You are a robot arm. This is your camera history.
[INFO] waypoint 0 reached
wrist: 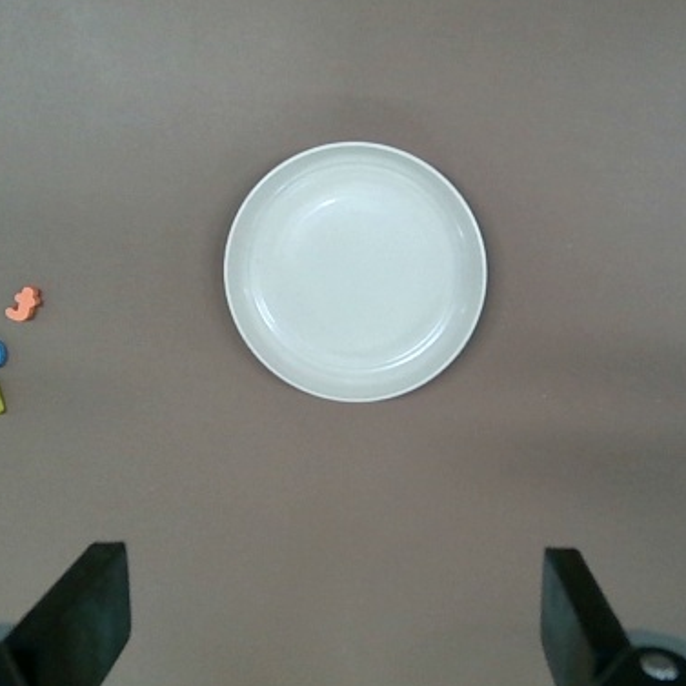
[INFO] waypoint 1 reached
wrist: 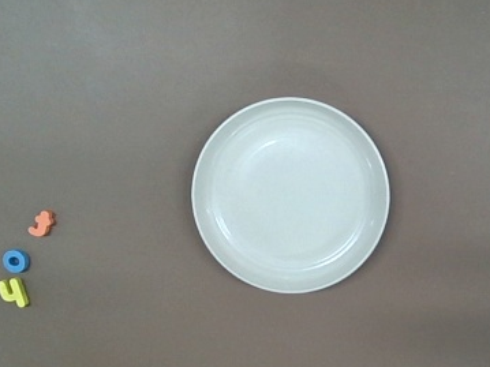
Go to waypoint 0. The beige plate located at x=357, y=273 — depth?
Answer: The depth is 55.6 cm.
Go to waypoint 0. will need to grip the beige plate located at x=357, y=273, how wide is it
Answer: Around 20.3 cm across.
